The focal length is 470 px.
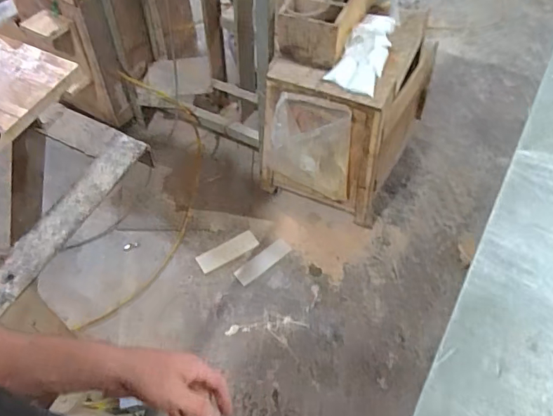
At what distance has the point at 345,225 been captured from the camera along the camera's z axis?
1648 millimetres

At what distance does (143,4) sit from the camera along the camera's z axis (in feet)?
6.277

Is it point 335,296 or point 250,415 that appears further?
point 335,296

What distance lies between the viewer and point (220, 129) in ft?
5.845

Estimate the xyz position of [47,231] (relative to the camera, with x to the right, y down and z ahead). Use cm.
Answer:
(-38.5, 4.0, 77.9)

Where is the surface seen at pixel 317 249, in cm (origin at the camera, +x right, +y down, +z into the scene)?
(13.9, 14.4, 161.7)

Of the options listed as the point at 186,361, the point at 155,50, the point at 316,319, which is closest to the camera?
the point at 186,361

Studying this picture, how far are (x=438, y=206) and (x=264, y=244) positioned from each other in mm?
657

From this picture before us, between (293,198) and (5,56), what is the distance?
1.122m

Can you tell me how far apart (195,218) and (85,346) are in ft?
4.006

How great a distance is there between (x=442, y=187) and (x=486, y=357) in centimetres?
125.9

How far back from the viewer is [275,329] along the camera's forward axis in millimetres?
1461

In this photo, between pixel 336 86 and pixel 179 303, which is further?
pixel 179 303

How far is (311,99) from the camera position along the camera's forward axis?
1312mm

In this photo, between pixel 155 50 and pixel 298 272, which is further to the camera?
pixel 155 50

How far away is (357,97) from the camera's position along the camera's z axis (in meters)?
1.249

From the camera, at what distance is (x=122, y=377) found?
49.6 cm

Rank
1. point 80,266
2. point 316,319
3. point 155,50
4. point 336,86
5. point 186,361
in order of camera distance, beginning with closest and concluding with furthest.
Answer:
point 186,361
point 336,86
point 316,319
point 80,266
point 155,50

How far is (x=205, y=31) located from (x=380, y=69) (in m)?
1.030

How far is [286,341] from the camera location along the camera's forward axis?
1.443 meters

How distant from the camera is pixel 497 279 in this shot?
0.677m

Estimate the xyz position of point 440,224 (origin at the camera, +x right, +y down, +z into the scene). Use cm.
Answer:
(57.9, 5.9, 168.9)

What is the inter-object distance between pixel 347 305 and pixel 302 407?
34.5 centimetres
